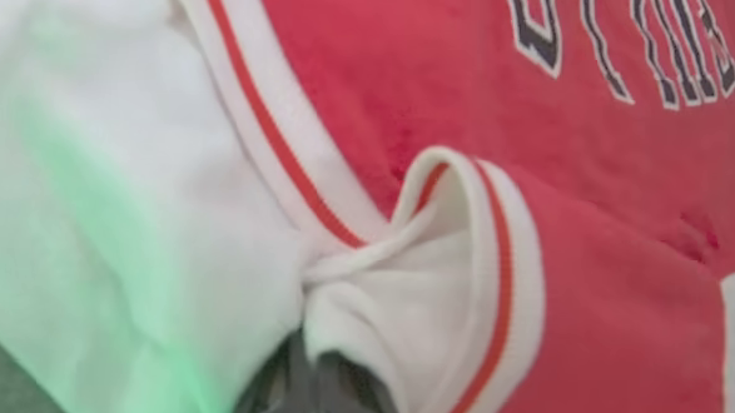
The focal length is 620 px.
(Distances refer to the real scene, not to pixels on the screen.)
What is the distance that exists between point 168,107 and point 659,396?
114 mm

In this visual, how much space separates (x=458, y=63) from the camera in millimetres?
144

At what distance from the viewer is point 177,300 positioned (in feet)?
0.269

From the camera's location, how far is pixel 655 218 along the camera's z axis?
0.197m

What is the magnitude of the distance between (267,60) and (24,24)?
0.135 ft

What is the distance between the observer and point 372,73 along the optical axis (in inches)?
5.00

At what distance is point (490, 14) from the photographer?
0.533 feet

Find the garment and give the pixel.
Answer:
(580,238)

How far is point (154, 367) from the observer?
0.282 ft

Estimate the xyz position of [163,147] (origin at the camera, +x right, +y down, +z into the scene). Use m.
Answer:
(-0.030, -0.009, 0.091)

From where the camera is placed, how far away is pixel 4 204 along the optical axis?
0.268ft

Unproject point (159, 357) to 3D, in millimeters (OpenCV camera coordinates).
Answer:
(-30, 22, 86)

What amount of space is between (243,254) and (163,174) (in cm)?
1.6

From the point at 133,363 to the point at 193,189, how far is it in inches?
1.05

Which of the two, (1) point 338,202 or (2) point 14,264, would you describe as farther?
(1) point 338,202

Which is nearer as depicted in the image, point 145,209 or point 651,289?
point 145,209

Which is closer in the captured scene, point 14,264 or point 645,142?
point 14,264

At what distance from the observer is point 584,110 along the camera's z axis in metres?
0.185
